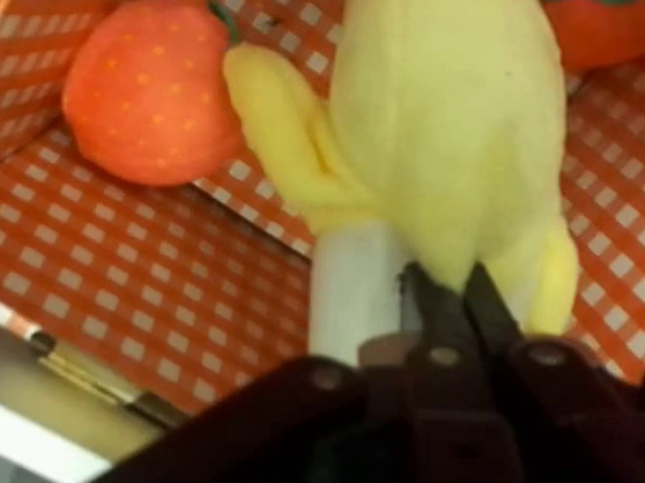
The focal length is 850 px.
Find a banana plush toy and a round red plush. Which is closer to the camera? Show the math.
Banana plush toy: at (428, 153), depth ~ 16.8 cm
Round red plush: at (146, 103), depth ~ 22.4 cm
Compare the depths: 16.8 < 22.4
Closer: banana plush toy
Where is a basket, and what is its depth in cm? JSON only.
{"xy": [140, 280], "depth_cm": 23.0}
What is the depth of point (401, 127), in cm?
17.0
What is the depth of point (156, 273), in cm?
23.7
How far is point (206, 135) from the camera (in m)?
0.232
